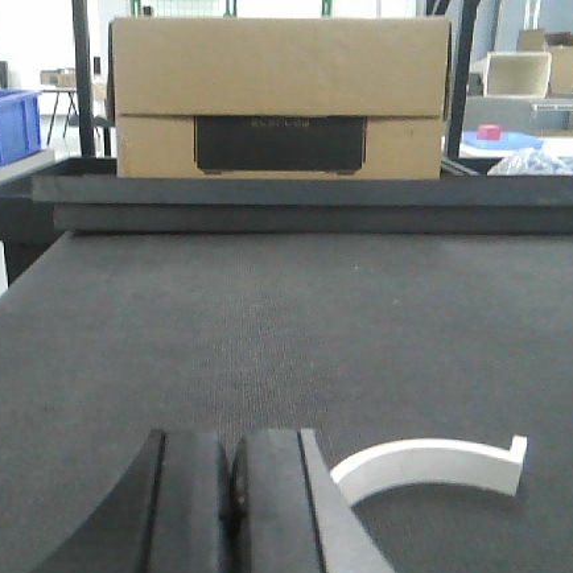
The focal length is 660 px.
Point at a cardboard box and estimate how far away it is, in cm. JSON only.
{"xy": [229, 98], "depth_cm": 89.8}
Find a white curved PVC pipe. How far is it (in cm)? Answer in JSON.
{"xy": [423, 461], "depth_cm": 38.2}
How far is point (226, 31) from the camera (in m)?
0.884
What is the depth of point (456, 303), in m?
0.669
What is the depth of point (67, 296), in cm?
69.5
